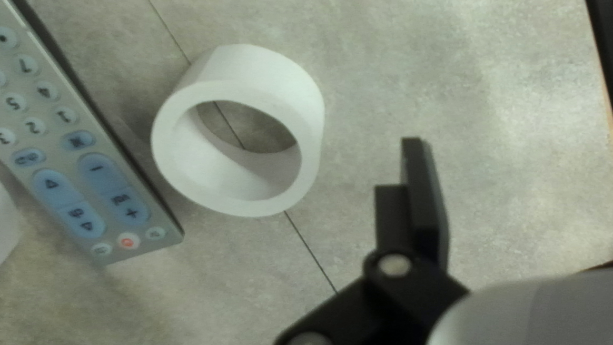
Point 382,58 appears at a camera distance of 245 millimeters.
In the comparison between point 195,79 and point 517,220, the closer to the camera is point 195,79.
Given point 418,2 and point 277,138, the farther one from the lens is point 277,138.
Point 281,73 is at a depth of 235 millimeters.
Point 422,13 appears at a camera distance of 233 millimeters.
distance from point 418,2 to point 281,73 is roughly 64 millimeters
